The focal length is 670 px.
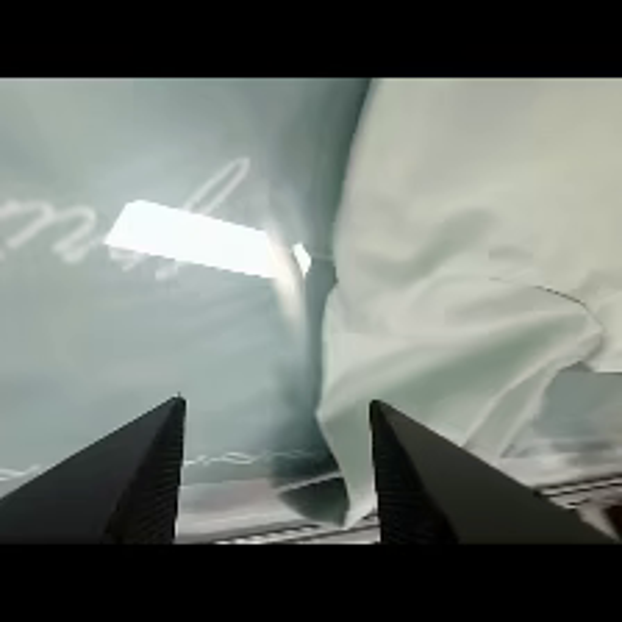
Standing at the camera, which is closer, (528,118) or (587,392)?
(528,118)

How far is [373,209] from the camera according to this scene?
230 mm

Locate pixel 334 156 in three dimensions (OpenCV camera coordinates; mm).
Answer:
(14, -52, 211)

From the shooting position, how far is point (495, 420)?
15.87 inches

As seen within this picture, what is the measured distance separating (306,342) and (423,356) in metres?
0.07

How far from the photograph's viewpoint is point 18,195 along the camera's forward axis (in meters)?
0.18

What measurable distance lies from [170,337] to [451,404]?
177 millimetres

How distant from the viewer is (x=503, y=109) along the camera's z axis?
0.712 feet

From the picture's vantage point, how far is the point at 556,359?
1.216ft

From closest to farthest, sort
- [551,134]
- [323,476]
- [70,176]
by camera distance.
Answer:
1. [70,176]
2. [551,134]
3. [323,476]

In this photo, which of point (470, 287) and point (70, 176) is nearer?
point (70, 176)

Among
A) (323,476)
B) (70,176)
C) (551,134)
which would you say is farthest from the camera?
(323,476)

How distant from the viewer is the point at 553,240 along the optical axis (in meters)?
0.29

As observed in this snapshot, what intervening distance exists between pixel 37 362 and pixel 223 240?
0.251 ft

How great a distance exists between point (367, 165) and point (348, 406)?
0.486 feet

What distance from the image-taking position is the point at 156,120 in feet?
0.58

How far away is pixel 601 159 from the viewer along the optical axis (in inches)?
10.30

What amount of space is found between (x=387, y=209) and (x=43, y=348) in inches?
4.98

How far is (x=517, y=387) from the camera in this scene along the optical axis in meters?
0.38

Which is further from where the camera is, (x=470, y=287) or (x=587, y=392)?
(x=587, y=392)

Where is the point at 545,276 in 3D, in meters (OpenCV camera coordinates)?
(0.120, -0.021, 0.312)

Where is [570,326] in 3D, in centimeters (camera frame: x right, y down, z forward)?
(14.9, 0.2, 35.5)

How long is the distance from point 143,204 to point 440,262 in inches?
4.92
